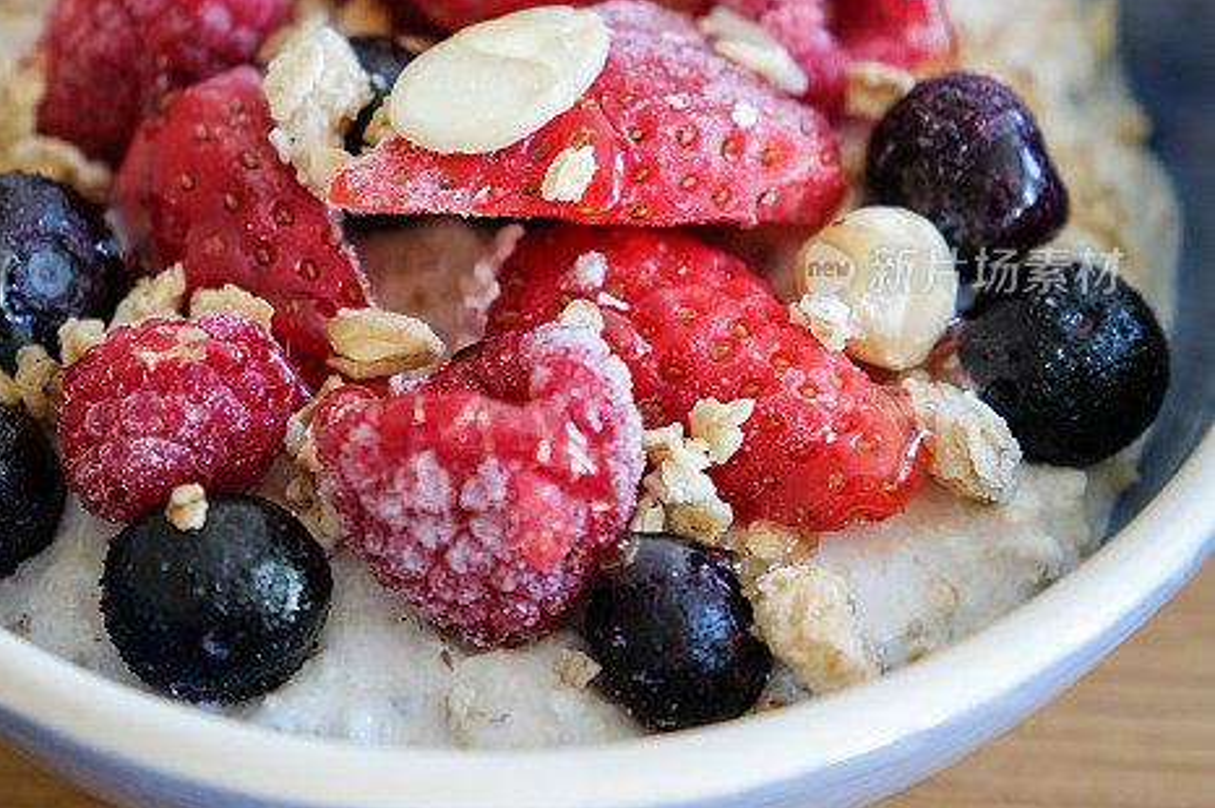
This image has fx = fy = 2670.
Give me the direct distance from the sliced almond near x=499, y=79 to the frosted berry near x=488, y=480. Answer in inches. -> 1.3 in.
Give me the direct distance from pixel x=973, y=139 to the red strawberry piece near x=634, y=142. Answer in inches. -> 1.1 in.
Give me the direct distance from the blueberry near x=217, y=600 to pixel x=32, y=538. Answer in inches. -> 0.8 in.
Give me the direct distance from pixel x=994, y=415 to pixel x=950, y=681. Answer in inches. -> 1.1 in.
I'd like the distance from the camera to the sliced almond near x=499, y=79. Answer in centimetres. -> 19.6 cm.
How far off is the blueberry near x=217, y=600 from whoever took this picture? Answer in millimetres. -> 179 mm.
